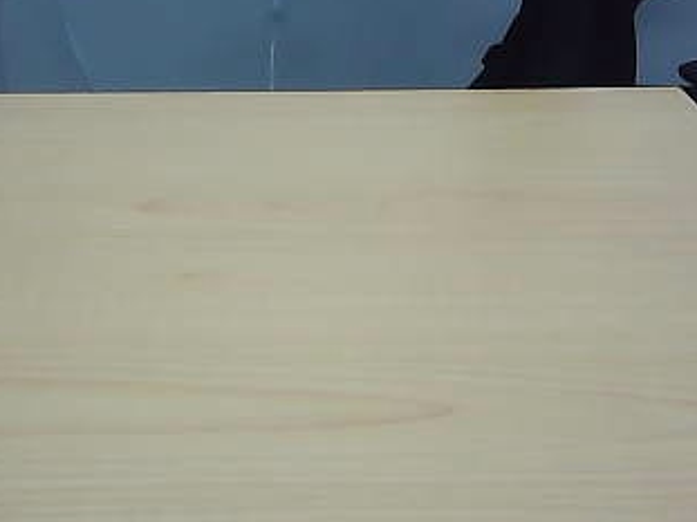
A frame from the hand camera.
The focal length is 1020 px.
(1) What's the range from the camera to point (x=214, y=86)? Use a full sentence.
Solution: From where the picture was taken, point (x=214, y=86) is about 1935 millimetres away.
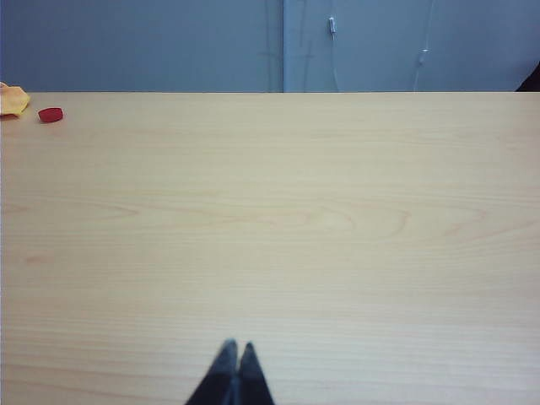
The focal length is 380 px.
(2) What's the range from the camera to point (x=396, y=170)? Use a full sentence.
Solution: From where the picture was taken, point (x=396, y=170) is about 444 millimetres away.
